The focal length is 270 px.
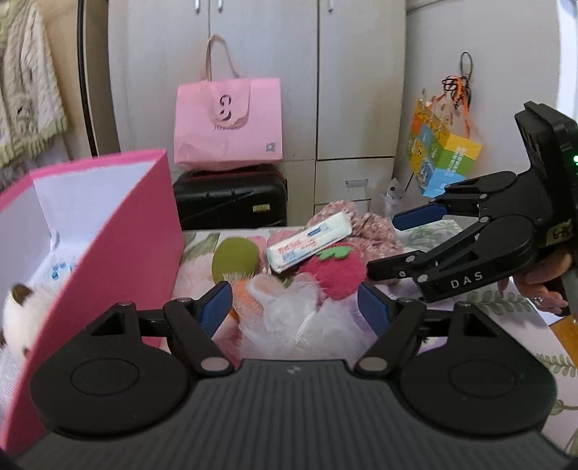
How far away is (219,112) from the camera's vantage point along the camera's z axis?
714 mm

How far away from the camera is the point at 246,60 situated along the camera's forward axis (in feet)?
2.413

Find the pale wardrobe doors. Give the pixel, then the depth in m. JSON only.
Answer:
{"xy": [260, 72], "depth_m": 0.765}

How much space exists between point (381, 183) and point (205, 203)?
0.723m

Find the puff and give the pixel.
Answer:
(300, 318)

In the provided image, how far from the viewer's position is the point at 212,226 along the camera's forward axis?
754 millimetres

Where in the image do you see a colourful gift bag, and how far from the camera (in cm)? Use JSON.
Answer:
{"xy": [442, 161], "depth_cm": 59.2}

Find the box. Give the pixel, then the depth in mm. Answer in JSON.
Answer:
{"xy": [119, 231], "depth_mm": 136}

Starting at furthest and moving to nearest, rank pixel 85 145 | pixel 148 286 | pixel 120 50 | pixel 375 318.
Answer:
pixel 85 145 → pixel 120 50 → pixel 148 286 → pixel 375 318

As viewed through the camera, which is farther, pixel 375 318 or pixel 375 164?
pixel 375 164

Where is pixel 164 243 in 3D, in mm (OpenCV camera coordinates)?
(-112, 18, 218)

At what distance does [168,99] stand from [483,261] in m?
0.904

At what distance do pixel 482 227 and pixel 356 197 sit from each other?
95.8cm

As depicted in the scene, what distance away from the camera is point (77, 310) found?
0.086m

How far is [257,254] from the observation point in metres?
0.239

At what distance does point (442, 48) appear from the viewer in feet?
2.084

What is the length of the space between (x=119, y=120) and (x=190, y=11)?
0.431 meters

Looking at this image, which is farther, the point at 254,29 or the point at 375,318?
the point at 254,29

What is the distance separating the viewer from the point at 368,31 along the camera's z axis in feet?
2.439

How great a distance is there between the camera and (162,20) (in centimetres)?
59.4

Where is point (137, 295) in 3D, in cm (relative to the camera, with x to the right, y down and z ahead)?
(-10.2, 4.8, 15.3)

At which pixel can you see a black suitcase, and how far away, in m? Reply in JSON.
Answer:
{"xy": [231, 199], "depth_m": 0.728}
